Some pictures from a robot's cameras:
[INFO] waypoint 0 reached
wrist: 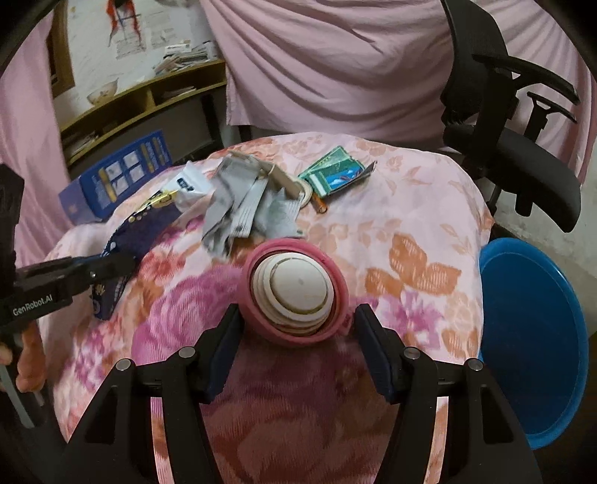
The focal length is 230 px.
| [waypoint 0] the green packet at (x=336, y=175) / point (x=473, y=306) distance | 17.2cm |
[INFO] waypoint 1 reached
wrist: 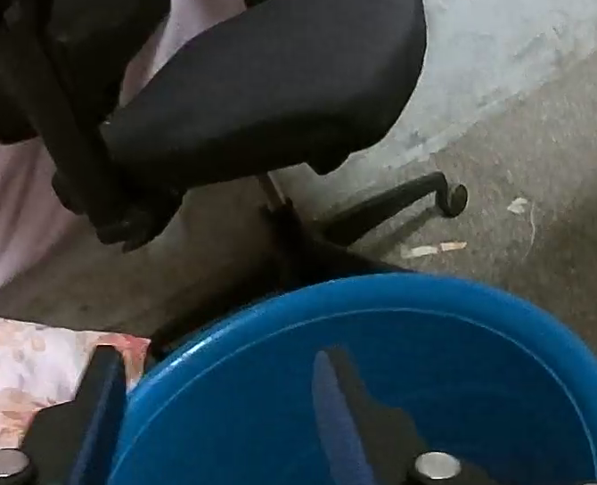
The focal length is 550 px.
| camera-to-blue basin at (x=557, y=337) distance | 23.5cm |
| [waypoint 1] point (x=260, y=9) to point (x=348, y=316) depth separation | 44.7cm |
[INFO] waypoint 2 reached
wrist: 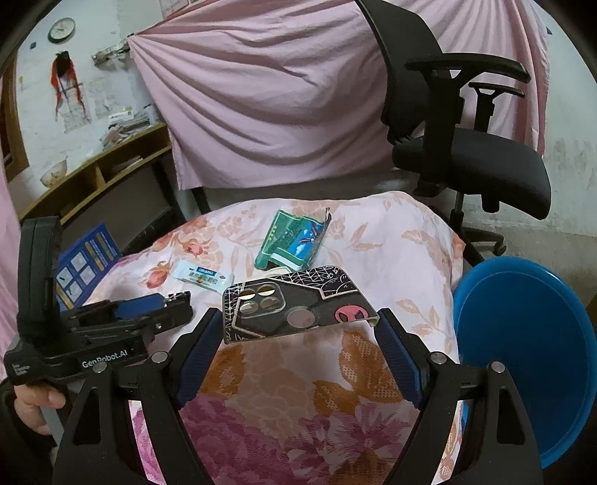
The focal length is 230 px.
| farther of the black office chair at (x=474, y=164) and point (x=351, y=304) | the black office chair at (x=474, y=164) |
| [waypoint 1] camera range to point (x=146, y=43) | 88.3cm |
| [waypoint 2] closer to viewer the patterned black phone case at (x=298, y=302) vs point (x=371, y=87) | the patterned black phone case at (x=298, y=302) |
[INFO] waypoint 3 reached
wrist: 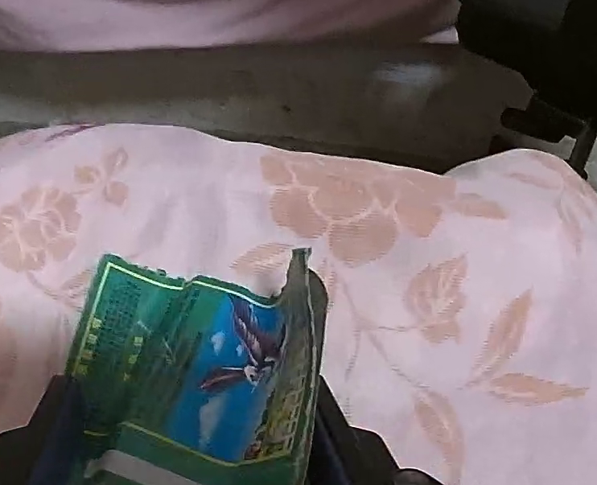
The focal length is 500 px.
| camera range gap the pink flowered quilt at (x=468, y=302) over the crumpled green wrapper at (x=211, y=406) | 2.2cm |
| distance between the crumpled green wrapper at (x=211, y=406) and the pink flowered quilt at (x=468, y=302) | 7.5cm |
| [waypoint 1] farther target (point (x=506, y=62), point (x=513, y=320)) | point (x=506, y=62) |
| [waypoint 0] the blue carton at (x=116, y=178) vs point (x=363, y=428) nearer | point (x=363, y=428) |
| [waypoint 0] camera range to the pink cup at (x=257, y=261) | 11.2cm |
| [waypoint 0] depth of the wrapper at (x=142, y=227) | 15.4cm |
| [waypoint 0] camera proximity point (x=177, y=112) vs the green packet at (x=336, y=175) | the green packet at (x=336, y=175) |
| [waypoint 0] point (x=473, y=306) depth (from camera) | 11.3cm |
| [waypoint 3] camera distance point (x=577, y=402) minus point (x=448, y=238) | -2.9cm |
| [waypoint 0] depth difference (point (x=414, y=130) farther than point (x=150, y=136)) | 46.1cm |
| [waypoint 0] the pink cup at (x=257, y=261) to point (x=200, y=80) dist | 128.4cm |
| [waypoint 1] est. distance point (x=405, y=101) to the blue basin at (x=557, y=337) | 28.9cm |
